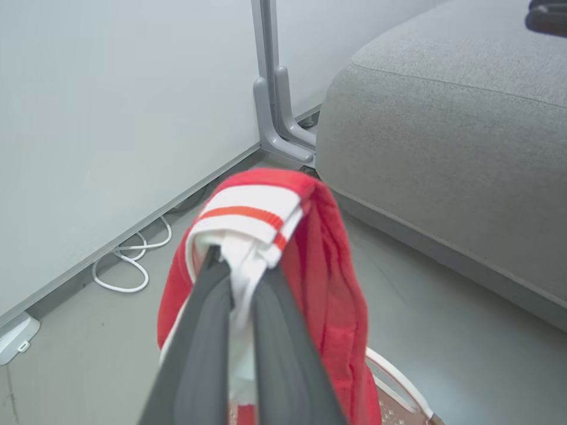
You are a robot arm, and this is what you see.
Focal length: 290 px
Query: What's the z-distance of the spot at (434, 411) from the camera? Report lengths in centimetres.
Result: ~41.6 centimetres.
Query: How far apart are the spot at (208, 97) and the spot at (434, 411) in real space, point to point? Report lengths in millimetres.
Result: ~653 millimetres.
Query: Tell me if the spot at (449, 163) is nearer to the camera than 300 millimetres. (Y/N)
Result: N.
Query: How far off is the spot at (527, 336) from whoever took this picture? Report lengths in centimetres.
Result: ~47.0 centimetres.
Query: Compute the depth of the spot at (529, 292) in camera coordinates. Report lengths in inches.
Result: ~16.0 inches.
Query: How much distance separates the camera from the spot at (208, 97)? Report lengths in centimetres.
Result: ~58.3 centimetres.
